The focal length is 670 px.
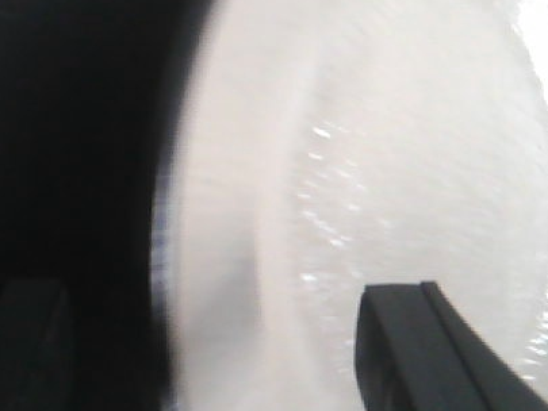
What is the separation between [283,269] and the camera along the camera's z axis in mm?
146

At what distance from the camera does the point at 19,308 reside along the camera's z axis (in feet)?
0.313

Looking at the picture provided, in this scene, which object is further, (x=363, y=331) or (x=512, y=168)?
(x=512, y=168)

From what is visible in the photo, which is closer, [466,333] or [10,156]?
[466,333]

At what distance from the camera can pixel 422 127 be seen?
177mm

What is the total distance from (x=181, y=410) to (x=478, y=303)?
0.108 meters

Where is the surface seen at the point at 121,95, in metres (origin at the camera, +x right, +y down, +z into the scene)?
(-0.031, -0.022, 0.132)

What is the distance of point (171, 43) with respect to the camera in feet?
0.433

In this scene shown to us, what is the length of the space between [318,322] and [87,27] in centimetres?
8.1

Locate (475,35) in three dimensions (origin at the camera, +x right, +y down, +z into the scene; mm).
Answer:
(55, -47, 189)

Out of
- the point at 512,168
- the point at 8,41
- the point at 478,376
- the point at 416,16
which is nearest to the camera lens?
the point at 478,376

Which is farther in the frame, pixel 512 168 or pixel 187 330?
pixel 512 168

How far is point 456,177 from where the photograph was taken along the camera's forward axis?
0.622 ft

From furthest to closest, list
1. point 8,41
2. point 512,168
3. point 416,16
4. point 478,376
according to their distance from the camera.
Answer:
1. point 512,168
2. point 416,16
3. point 8,41
4. point 478,376

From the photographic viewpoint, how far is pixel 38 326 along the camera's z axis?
9.2 centimetres

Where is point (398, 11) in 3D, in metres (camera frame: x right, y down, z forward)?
(0.030, -0.048, 0.165)

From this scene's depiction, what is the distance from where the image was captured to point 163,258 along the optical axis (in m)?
0.122

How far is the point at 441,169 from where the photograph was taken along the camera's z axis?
0.185 meters

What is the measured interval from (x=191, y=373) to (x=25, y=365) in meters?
0.047

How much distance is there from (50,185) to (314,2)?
0.068 metres

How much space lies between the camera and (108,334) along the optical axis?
0.453ft

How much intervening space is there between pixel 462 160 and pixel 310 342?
0.072 m
